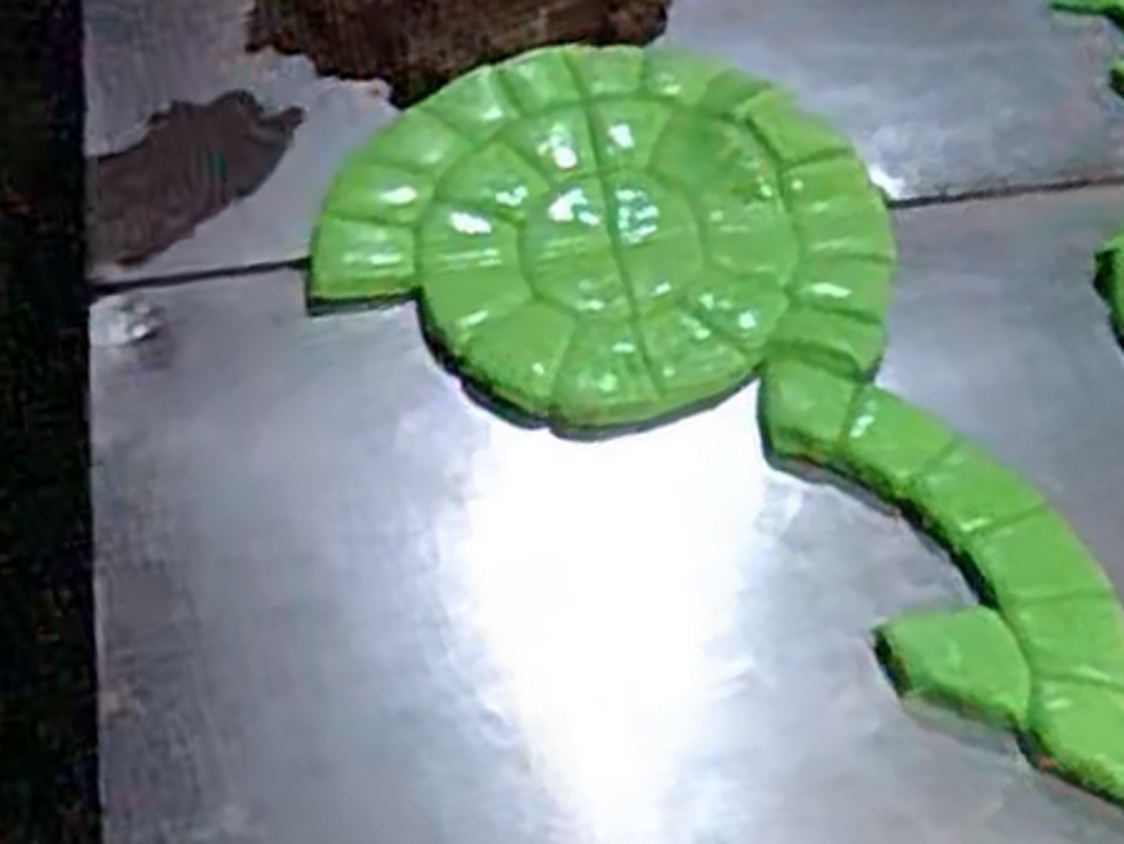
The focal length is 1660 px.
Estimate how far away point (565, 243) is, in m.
0.836
